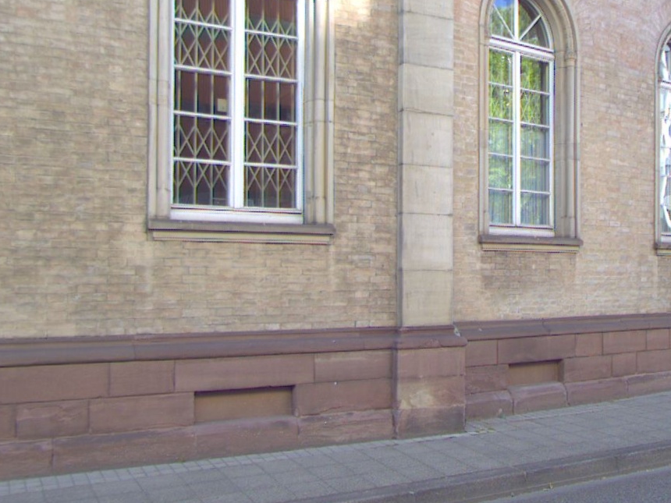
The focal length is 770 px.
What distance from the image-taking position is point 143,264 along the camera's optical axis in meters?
6.12

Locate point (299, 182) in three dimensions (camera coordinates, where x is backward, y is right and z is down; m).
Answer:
(-6.81, -0.30, -0.58)

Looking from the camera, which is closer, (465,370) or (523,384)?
(465,370)

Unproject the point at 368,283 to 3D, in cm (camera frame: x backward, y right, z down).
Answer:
(-684, 31, 27)

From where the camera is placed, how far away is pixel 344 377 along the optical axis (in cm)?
662

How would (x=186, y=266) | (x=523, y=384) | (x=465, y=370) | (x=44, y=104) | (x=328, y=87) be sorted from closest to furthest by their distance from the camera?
(x=44, y=104) → (x=186, y=266) → (x=328, y=87) → (x=465, y=370) → (x=523, y=384)

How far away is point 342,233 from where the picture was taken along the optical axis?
6.75 metres

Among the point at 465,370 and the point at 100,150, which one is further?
the point at 465,370

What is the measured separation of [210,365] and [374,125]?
2.46 metres

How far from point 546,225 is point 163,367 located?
15.4 feet

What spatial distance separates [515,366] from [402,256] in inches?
82.2

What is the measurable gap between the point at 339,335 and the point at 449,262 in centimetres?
154

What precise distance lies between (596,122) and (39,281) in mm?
6254

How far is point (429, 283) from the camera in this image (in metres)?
6.99

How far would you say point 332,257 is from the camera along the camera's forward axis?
672cm

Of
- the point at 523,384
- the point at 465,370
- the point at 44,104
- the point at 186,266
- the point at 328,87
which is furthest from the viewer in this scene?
the point at 523,384

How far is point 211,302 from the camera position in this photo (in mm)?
6270

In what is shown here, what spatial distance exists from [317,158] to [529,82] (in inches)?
136

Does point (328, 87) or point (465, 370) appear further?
point (465, 370)

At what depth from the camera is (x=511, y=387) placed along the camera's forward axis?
7.88 m

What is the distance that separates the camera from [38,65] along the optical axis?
5842 millimetres

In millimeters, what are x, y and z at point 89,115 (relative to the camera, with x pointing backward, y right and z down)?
(-5960, -1832, -980)

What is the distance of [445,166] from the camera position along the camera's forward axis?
718 centimetres
